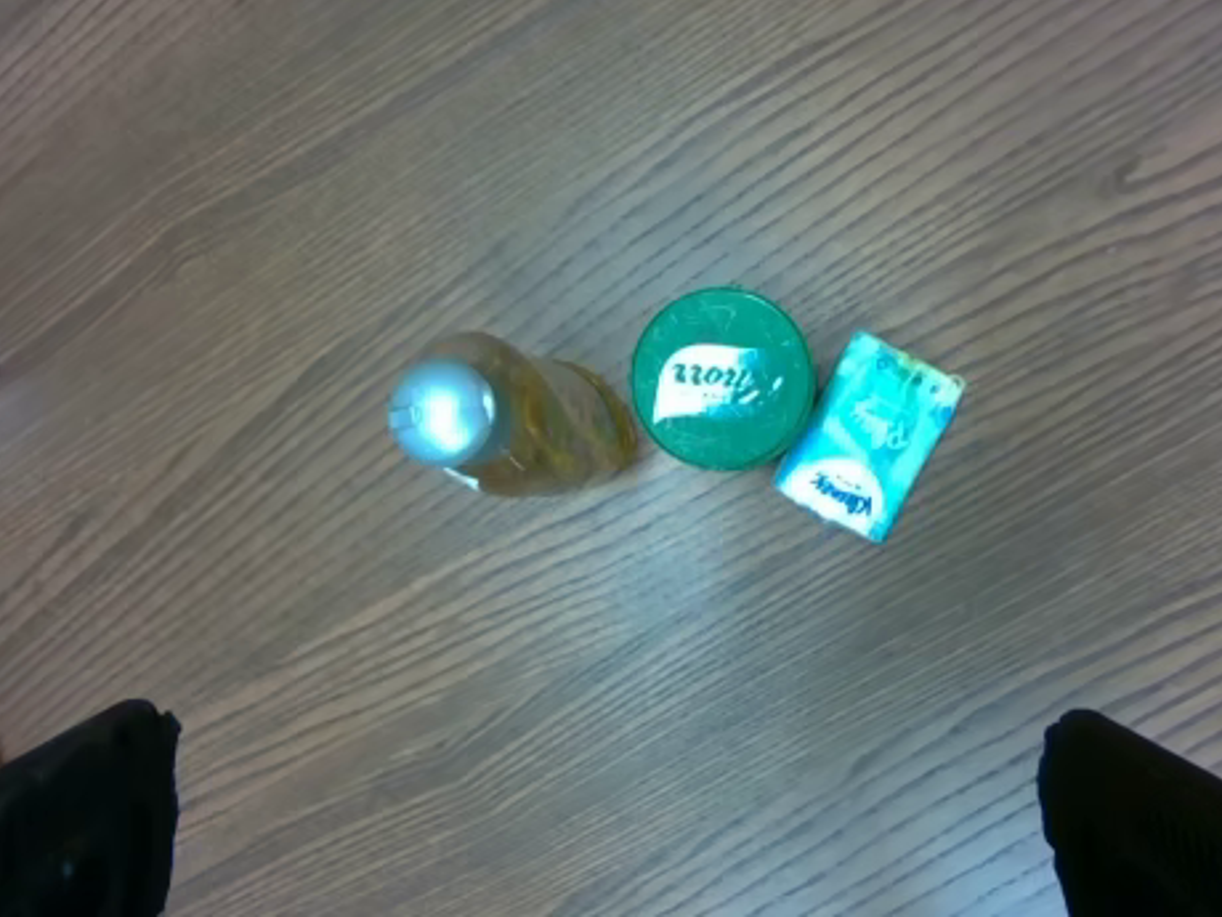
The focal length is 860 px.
Input: If the bottle at column 495, row 418 and the green-lidded jar were packed in a box in reverse order from how the photo shows them, which side would the bottle at column 495, row 418 be on, right or left?
a. right
b. left
Output: a. right
Input: Imagine looking back at the camera from the far side of the scene. Would the bottle at column 495, row 418 be on your right or left compared to the green-lidded jar?
a. left
b. right
Output: b. right
